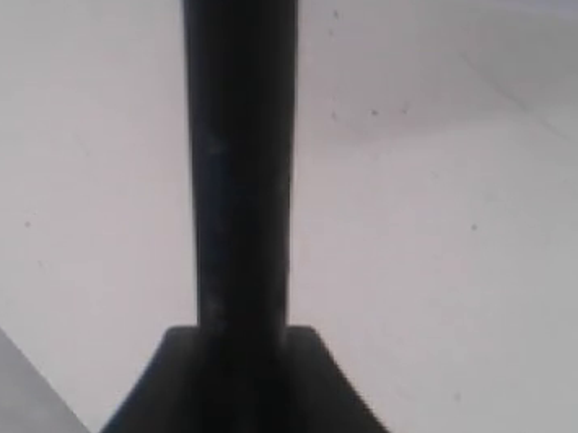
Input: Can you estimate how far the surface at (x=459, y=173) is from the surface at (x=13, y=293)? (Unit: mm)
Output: 207
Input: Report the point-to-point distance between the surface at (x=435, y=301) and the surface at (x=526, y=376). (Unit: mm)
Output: 23
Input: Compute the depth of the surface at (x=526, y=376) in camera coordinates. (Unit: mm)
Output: 167
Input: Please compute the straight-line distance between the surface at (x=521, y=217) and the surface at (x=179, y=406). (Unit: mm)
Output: 73
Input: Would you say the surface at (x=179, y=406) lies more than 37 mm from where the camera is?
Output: yes
